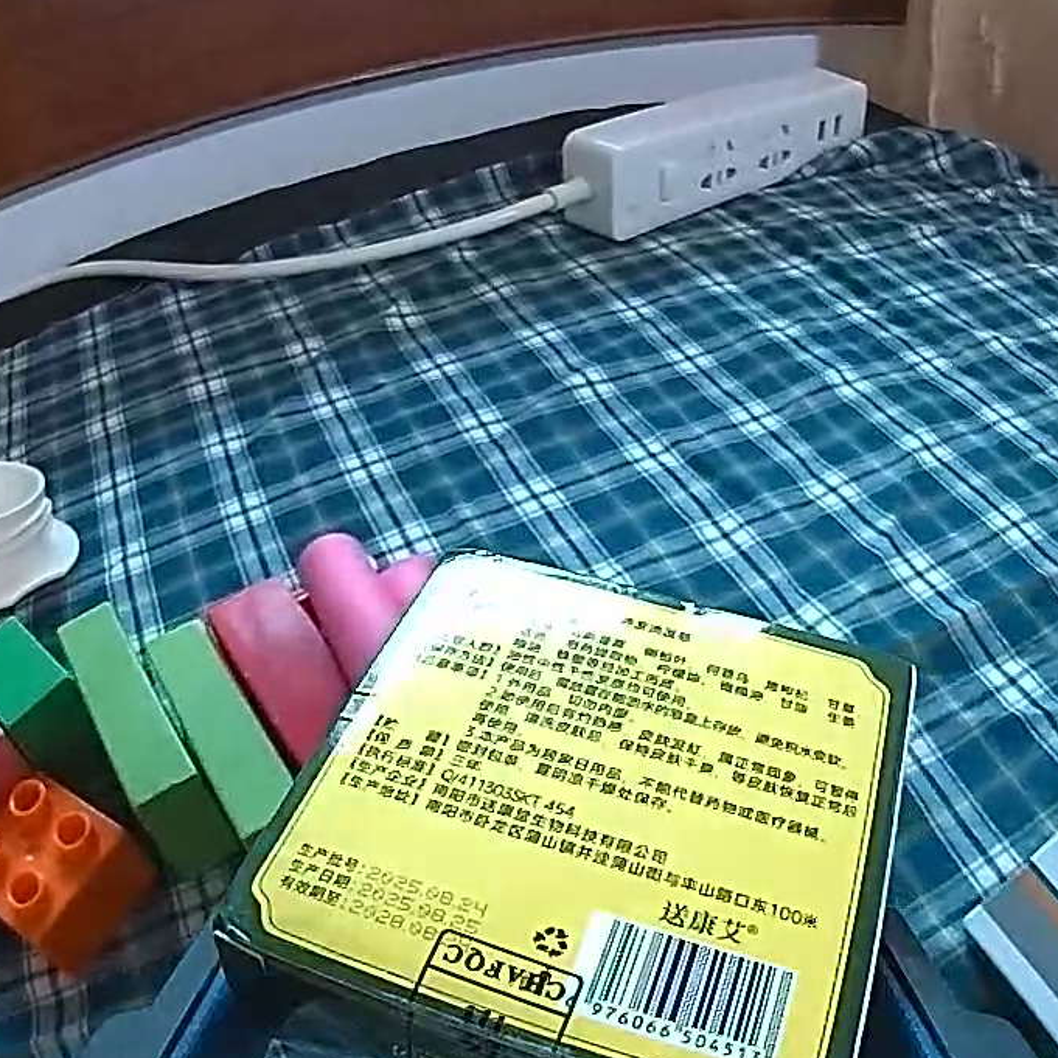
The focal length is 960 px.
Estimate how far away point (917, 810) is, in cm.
19.2
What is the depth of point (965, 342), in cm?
31.0
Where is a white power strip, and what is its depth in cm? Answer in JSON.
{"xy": [667, 162], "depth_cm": 35.3}
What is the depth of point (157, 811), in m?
0.17
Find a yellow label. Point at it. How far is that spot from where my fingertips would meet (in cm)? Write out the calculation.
Where the fingertips would meet: at (551, 913), depth ~ 13.1 cm
Yellow label: at (589, 814), depth ~ 9.8 cm
Forward = object depth - fingertip depth = 9.8 - 13.1 = -3.3 cm
Right of the fingertips ~ 0.4 cm
Down from the fingertips ~ -1.9 cm
Total distance = sqrt(forward**2 + right**2 + down**2) = sqrt((-3.3)**2 + 0.4**2 + (-1.9)**2) = 3.8 cm
